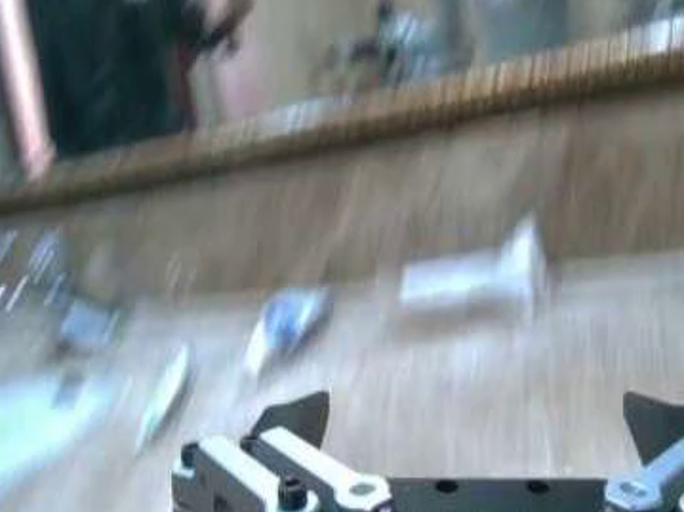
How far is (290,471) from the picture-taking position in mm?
146

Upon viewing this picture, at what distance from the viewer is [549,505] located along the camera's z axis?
0.422 ft

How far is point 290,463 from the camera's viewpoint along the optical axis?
0.479ft

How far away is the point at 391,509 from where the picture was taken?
12.5 centimetres
